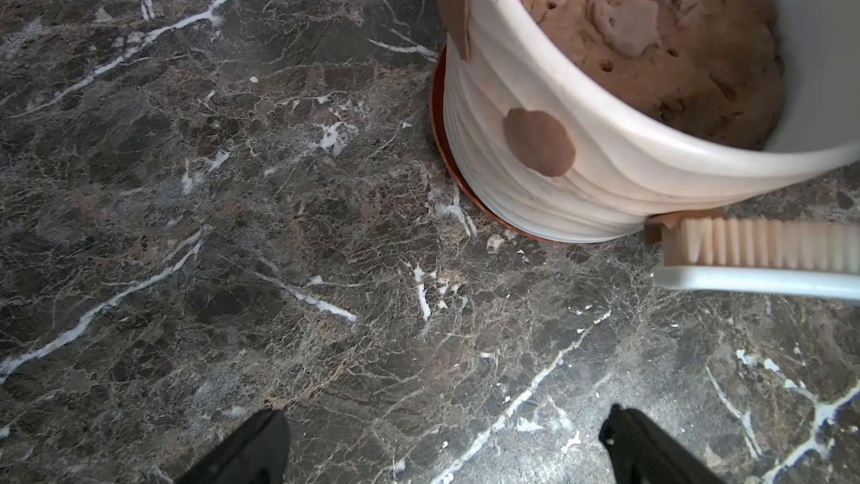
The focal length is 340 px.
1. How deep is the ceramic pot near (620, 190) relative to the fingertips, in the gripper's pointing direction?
roughly 7.1 cm
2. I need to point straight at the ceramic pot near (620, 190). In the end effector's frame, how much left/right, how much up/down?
right 7.2 cm / up 3.9 cm
